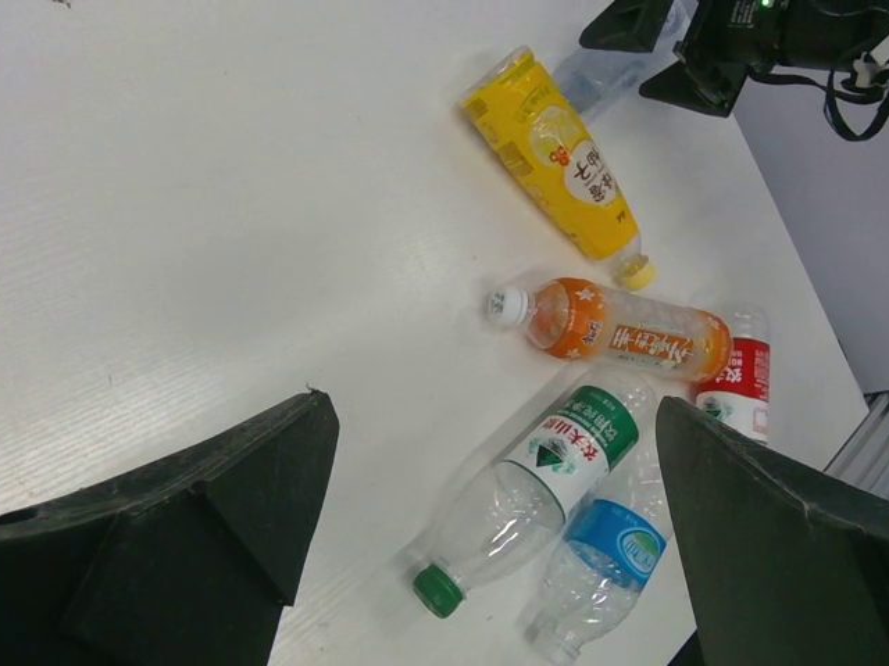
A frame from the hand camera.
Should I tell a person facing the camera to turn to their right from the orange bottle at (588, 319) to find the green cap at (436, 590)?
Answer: Yes
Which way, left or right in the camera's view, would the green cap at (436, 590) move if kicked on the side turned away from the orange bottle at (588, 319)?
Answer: Right
